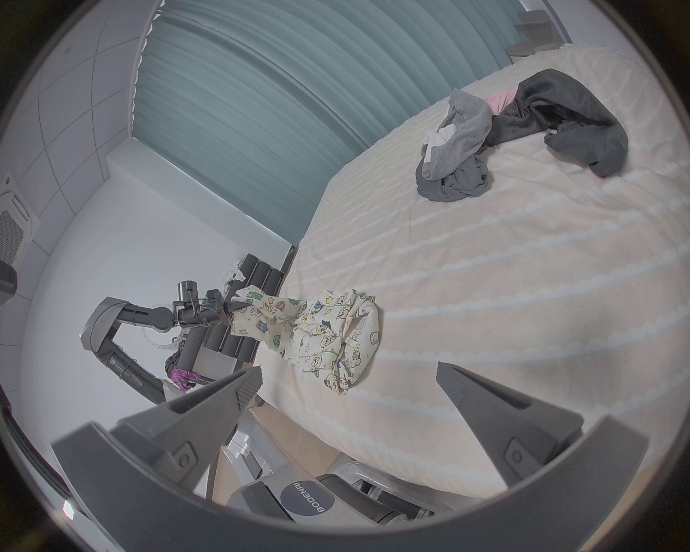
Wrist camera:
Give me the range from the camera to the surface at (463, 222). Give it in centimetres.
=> 32.3 cm
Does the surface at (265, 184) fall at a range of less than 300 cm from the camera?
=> yes
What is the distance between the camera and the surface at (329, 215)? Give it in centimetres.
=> 93.8 cm
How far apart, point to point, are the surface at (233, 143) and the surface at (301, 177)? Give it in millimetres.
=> 774 mm
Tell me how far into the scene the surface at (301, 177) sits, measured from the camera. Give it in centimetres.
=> 169.4 cm
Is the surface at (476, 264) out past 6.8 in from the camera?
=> yes
